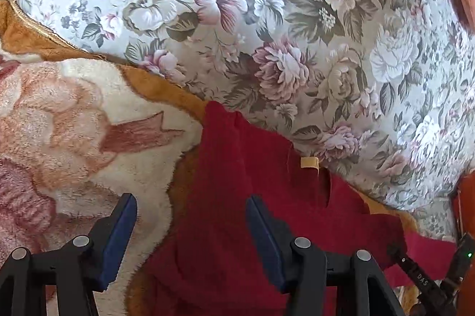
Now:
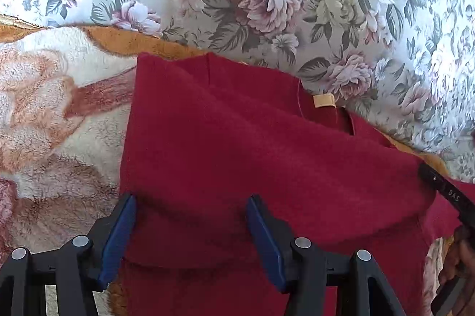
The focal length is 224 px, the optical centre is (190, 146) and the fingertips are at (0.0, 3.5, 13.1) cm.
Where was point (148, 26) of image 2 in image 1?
[174, 75]
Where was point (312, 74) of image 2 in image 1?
[303, 138]
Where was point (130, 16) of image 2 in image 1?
[160, 62]
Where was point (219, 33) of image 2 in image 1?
[233, 94]
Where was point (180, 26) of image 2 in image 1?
[202, 81]
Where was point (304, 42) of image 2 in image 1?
[302, 111]
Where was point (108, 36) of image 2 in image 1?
[139, 78]
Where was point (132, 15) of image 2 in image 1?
[162, 62]
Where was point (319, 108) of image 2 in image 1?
[304, 168]
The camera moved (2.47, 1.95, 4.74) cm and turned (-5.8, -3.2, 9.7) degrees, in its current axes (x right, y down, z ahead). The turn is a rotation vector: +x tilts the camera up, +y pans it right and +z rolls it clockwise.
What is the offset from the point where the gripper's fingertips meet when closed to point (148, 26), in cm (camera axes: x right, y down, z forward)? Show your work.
Match in image 1: (174, 75)
Lens distortion: too large to triangulate
Estimated depth ≈ 22.2 cm
Right of the camera ≈ -4.7 cm
Down from the camera ≈ -13.5 cm
From the fingertips = (right, down, depth) − fingertips = (-4.7, -13.5, 22.2) − (0.0, 3.5, 13.1) = (-4.7, -17.0, 9.1) cm
Between the fingers? no
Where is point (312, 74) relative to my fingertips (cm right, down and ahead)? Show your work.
Match in image 1: (303, 138)
Lens distortion: too large to triangulate
Estimated depth ≈ 23.7 cm
Right of the camera ≈ 15.1 cm
Down from the camera ≈ -9.0 cm
From the fingertips = (right, down, depth) − fingertips = (15.1, -9.0, 23.7) − (0.0, 3.5, 13.1) = (15.1, -12.5, 10.6) cm
Between the fingers? no
